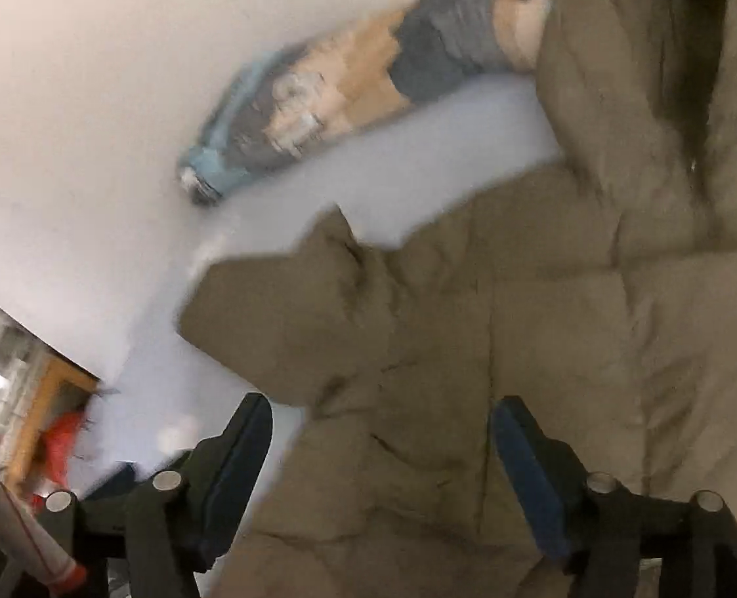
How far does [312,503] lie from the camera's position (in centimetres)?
24.8

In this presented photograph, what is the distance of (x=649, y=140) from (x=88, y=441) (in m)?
1.015

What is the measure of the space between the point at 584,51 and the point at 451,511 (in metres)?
0.328

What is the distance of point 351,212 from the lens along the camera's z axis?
516mm

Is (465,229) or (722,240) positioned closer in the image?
(722,240)

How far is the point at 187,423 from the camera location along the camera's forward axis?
47.3 cm

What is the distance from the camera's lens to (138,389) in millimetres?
633

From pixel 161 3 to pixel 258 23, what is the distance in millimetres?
320

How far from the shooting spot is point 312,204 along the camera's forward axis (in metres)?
0.603

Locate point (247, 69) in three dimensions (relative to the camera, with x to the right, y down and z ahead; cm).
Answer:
(-34.8, -64.9, 97.7)

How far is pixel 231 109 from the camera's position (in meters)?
0.842

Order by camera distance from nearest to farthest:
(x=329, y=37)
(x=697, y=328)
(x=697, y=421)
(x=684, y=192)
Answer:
1. (x=697, y=421)
2. (x=697, y=328)
3. (x=684, y=192)
4. (x=329, y=37)

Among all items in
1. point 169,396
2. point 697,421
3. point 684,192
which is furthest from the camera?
point 169,396

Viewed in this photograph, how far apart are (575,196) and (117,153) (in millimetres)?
983

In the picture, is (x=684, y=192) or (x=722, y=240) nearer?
(x=722, y=240)

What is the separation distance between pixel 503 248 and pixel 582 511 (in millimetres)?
244

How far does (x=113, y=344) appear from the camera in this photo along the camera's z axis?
82.3 centimetres

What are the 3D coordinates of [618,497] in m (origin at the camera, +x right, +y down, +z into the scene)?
(0.051, 0.041, 0.065)

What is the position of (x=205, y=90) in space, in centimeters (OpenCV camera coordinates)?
(-46.9, -59.0, 97.5)

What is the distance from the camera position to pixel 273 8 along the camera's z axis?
37.28 inches

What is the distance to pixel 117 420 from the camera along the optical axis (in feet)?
2.056

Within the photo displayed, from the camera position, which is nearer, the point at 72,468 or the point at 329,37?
the point at 72,468

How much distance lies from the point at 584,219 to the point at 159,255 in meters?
0.937
